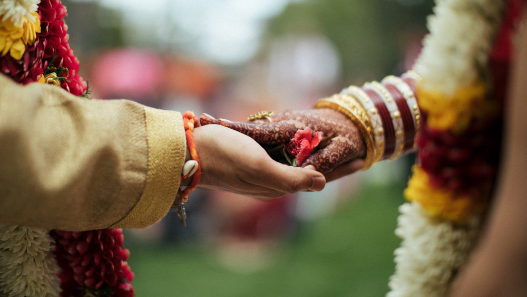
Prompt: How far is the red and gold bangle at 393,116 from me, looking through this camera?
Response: 573 mm

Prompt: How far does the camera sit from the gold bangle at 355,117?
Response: 566 mm

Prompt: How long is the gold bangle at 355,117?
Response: 65 mm

